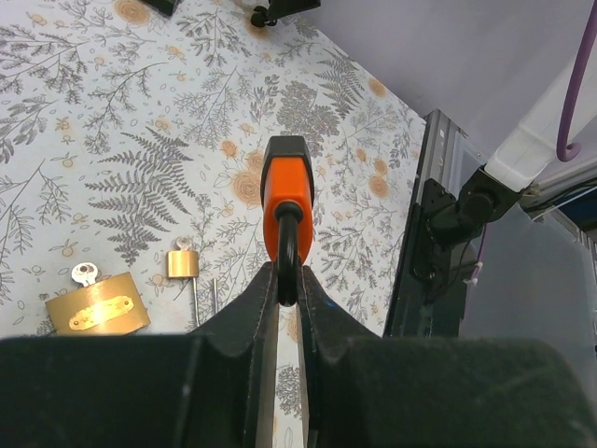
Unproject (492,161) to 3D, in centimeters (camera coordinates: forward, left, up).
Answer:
(45.9, -25.5, 8.3)

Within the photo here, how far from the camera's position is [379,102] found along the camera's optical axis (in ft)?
2.117

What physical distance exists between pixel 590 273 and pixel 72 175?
3.377 feet

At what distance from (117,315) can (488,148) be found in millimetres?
770

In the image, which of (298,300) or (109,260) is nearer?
(298,300)

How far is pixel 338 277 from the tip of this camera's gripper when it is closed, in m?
0.315

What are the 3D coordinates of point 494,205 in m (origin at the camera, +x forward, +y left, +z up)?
(0.476, -0.267, 0.028)

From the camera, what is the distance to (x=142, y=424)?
0.029 m

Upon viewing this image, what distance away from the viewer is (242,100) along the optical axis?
484mm

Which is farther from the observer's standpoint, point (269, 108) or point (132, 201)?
point (269, 108)

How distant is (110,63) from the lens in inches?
15.93

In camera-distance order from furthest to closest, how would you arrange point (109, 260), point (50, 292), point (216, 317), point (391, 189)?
point (391, 189) → point (109, 260) → point (50, 292) → point (216, 317)

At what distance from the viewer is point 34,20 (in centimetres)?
37.9

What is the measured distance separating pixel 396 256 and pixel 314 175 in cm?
16.4

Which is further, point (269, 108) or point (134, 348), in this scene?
point (269, 108)

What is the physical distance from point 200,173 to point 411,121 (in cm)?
44.1

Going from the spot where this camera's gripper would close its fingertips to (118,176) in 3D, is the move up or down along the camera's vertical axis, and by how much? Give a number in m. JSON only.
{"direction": "up", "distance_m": 0.068}

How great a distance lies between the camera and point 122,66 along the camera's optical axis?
41.1 cm

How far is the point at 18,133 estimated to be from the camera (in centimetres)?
33.1

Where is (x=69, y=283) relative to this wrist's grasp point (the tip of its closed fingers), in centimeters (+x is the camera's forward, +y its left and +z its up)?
(15.9, 18.7, -3.0)

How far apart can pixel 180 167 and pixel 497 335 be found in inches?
21.14

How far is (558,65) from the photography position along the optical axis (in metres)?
0.604

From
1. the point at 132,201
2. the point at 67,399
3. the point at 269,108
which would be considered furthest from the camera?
the point at 269,108

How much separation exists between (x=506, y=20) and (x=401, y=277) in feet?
1.475

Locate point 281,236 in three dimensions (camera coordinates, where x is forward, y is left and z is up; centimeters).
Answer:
(13.0, 0.4, -0.3)

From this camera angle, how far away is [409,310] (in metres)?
0.496

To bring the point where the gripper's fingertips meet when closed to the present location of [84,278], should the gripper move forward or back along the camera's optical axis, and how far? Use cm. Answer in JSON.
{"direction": "forward", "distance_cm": 16.0}
